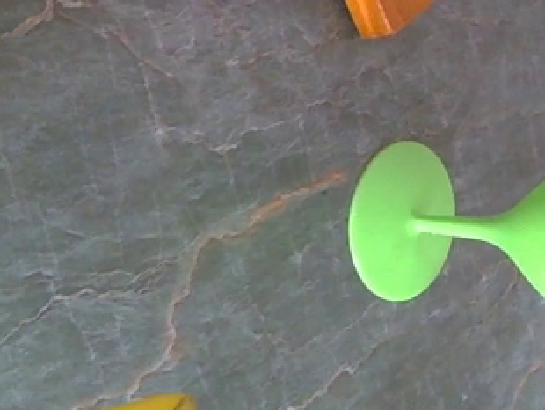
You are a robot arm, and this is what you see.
### What depth does the camera see point [254, 101] at? [centimetres]
26.4

### Tell me the distance from the viewpoint to point [196, 175]. [centimetres]
25.1

### Need the closer of point [312, 206] and point [461, 199] to the camera.
point [312, 206]

### Which one is closer up, point [438, 175] or point [262, 138]?
point [262, 138]

### If you measured straight from point [438, 175] to point [196, 175] with a ruler, what would you get? [centimetres]
13.8

### How far is point [479, 153] from me, looking through this camera? [centimetres]
35.9

### How distant is point [461, 199] from point [262, 138]? [centimetres]
13.4

